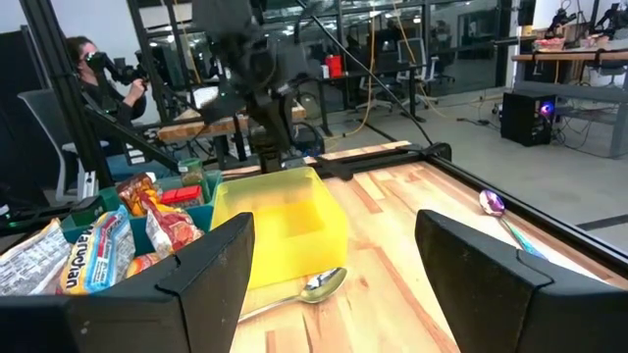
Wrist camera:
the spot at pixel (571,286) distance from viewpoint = 6.1 cm
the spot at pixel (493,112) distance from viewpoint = 432.1 cm
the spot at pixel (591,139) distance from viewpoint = 317.3 cm
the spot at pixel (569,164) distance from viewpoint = 285.5 cm
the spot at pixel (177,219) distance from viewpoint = 41.3 cm
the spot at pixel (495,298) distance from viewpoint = 7.4 cm
